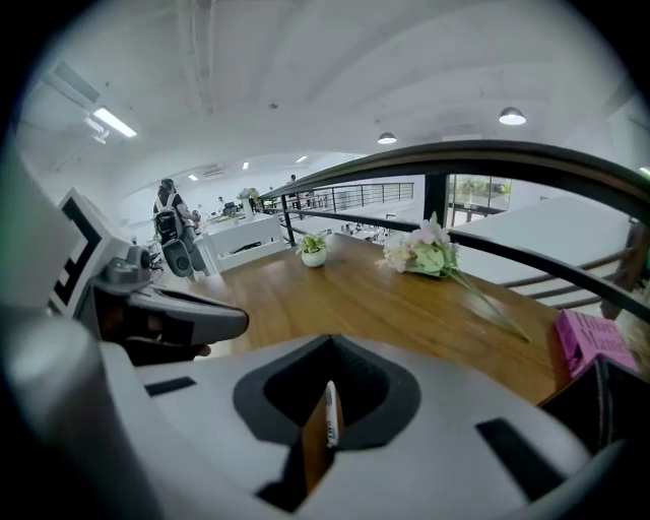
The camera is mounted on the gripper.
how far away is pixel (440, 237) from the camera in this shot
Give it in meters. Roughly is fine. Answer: 0.27 m.
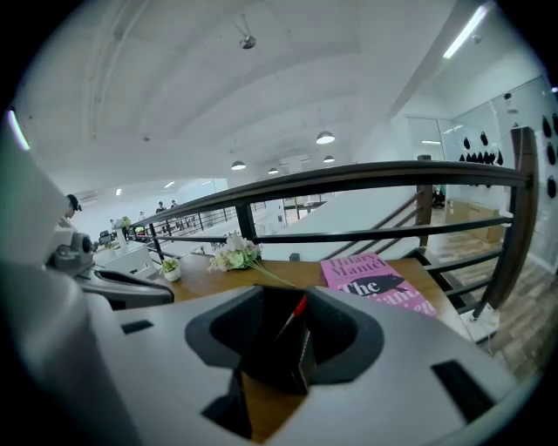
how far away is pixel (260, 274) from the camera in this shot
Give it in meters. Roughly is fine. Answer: 0.38 m.
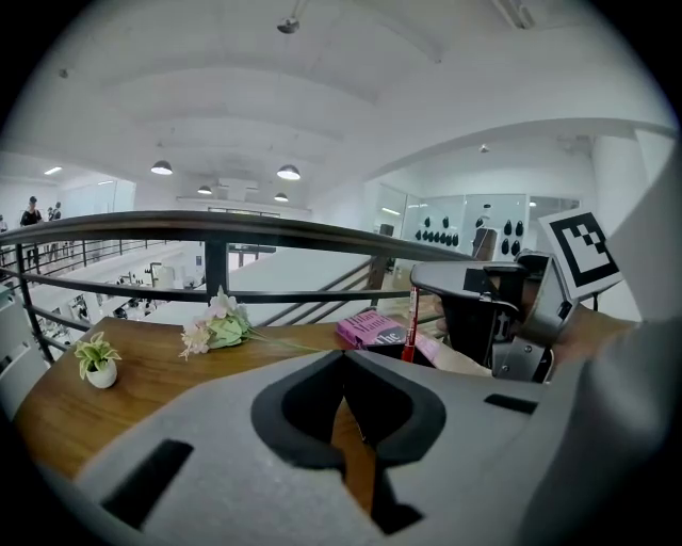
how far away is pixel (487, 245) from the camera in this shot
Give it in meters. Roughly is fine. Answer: 1.01 m.
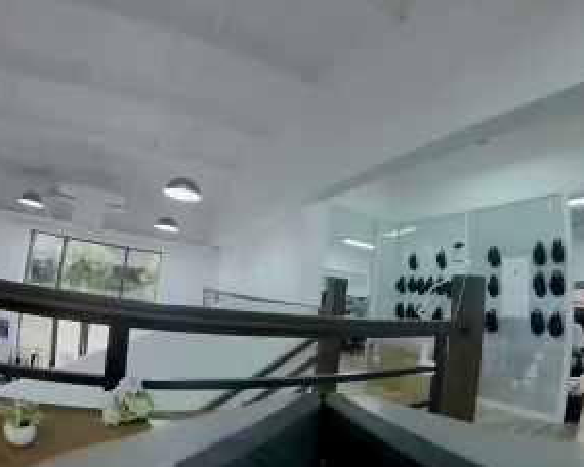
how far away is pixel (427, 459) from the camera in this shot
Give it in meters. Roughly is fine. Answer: 0.06 m.
